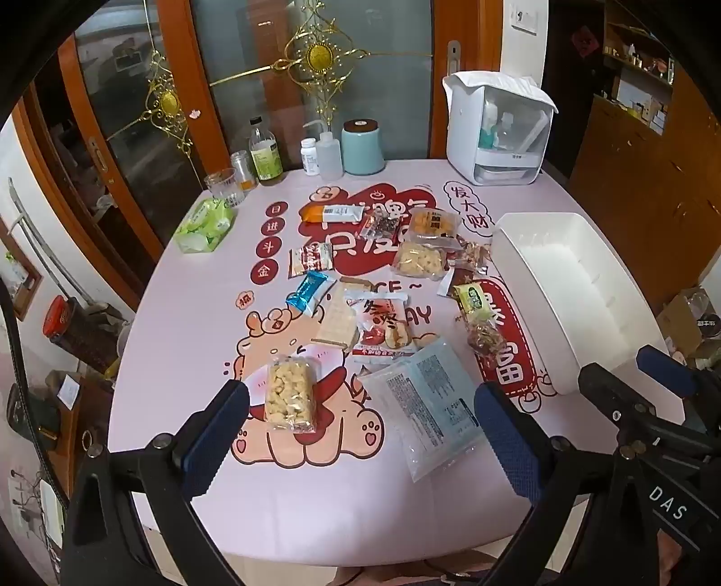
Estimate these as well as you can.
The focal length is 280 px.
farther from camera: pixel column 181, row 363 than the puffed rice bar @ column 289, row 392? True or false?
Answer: true
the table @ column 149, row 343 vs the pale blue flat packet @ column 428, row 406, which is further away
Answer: table
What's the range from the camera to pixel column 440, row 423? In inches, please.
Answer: 11.6
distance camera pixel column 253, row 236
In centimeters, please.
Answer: 55.6
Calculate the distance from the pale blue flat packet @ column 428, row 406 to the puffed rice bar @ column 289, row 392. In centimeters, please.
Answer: 17.2
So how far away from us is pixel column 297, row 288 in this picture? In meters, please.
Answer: 0.435
